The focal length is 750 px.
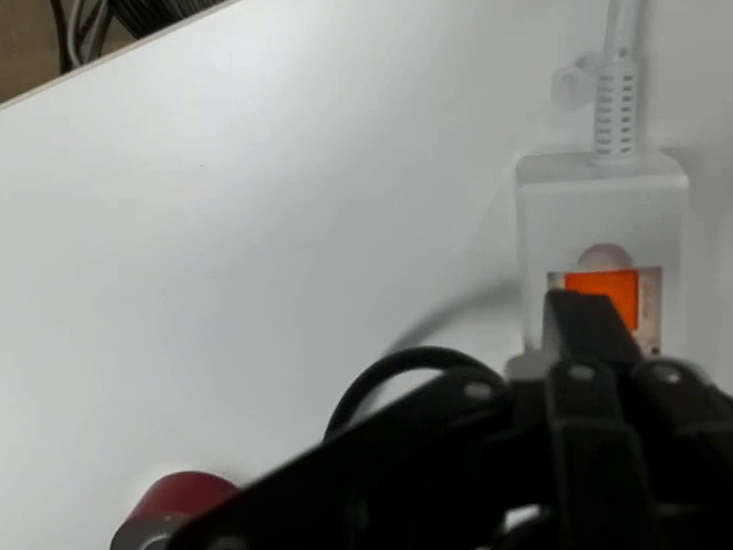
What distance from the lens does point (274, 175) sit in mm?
257

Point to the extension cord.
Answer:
(607,214)

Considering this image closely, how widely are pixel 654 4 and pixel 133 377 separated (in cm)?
22.5

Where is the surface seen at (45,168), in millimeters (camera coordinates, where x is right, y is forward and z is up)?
(-110, 270, 37)

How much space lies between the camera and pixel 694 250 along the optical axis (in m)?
0.24

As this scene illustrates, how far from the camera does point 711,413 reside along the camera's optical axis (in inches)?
4.36

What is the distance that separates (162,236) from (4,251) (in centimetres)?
5.9

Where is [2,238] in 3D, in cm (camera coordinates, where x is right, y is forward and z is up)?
(-12.9, 28.2, 1.3)

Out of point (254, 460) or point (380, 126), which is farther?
point (254, 460)

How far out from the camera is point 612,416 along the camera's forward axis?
107mm

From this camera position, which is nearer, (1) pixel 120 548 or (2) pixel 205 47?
(2) pixel 205 47

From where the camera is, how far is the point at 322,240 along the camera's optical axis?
26.2 cm

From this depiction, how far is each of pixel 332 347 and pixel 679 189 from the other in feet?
0.44

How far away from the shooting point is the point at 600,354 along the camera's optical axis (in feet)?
0.44

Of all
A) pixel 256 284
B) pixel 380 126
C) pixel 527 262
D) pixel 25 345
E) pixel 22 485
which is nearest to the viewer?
pixel 527 262

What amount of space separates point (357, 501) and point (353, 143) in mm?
169

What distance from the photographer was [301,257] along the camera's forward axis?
0.870 ft

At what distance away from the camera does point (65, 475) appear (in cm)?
31.4
